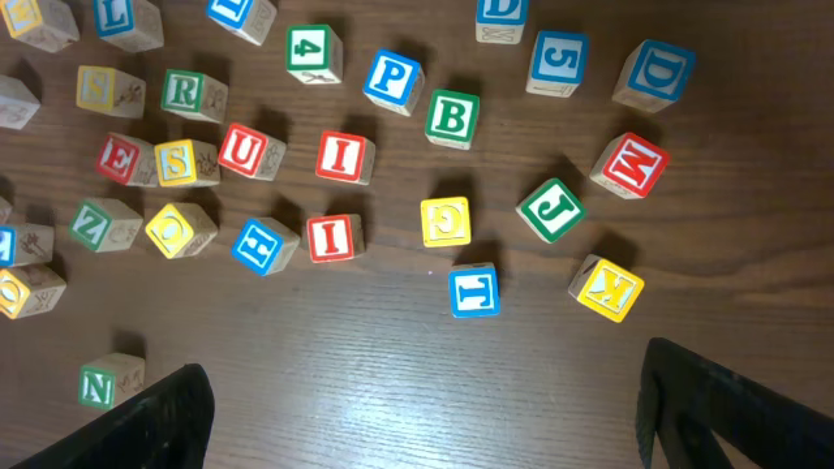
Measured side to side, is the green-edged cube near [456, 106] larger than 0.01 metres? Yes.
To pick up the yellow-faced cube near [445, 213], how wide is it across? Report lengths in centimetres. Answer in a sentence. A gripper closing on the yellow-faced cube near [445, 213] needs an opening of about 3.0 centimetres.
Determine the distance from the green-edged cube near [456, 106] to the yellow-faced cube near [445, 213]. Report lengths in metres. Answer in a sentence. Between the green-edged cube near [456, 106] and the yellow-faced cube near [445, 213], the distance is 0.067 metres.
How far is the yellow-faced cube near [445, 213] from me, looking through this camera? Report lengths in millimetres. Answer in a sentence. From where the picture was taken, the yellow-faced cube near [445, 213] is about 270 millimetres away.
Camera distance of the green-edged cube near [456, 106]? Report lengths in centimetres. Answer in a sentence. The green-edged cube near [456, 106] sits 26.6 centimetres from the camera.
